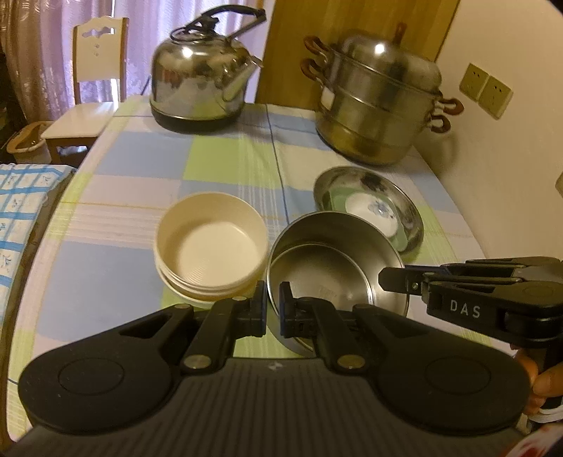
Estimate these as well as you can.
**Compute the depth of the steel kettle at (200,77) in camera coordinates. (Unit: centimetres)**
43.0 cm

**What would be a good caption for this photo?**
A robot gripper reaches toward bowls on a checked table set with metal cookware.

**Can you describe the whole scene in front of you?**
A table with a pastel checked surface holds a shiny kettle, a lidded stacked metal pot, a cream-colored bowl and metal bowls. Your black gripper reaches in from the bottom of the view, and another black device is held by a hand at the right. A pale chair and curtains are visible in the background, with a plain wall on the right.

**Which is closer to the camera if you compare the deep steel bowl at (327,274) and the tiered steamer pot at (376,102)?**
the deep steel bowl

